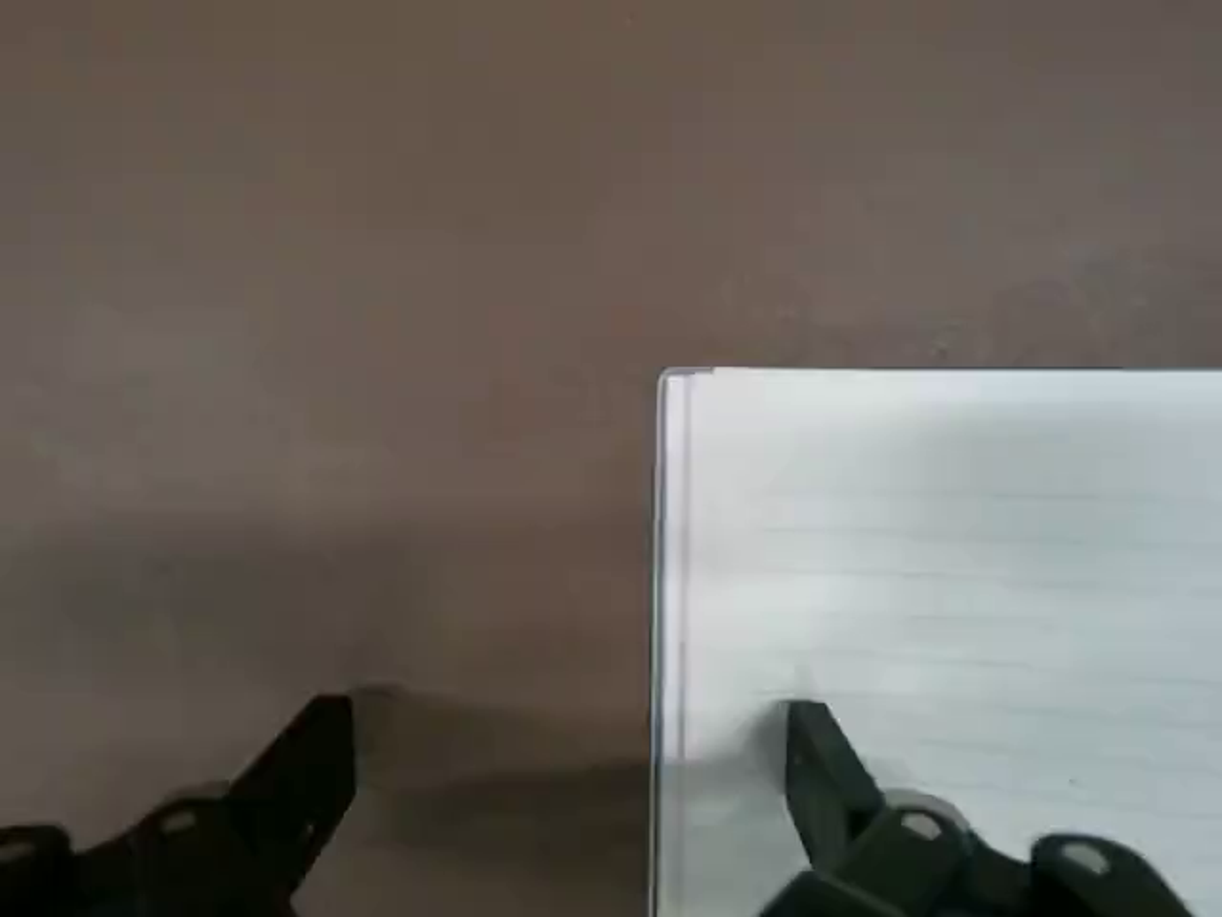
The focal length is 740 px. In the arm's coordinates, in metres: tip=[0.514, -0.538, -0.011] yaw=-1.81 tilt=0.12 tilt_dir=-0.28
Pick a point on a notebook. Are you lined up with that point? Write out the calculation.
Notebook: at (965, 558)
Going straight down, the gripper lands at: (575, 709)
Error right in the image ≈ 0.077 m
Error up in the image ≈ 0.033 m
Image right, in the arm's axes = (cos(yaw), sin(yaw)) = (cos(-1.81), sin(-1.81)) = (-0.237, -0.972)
Image up, in the arm's axes = (-sin(yaw), cos(yaw)) = (0.972, -0.237)
Move = error right × image right + error up × image up = 0.077 × (-0.237, -0.972) + 0.033 × (0.972, -0.237) = (0.014, -0.083) m
Target = tip + move = (0.514, -0.538) + (0.014, -0.083) = (0.528, -0.621) m
Length of the move = √(0.014² + (-0.083)²) = 0.084 m
Lined up (within 0.02 m)? 0.084 ≥ 0.02, so no
